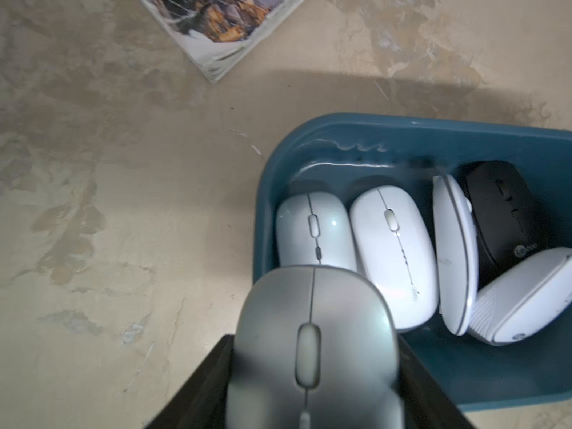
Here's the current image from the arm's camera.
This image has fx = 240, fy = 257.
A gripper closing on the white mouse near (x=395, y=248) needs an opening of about 5.3 cm.
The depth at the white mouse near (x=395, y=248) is 17.3 cm.
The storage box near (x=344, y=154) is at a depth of 17.5 cm.
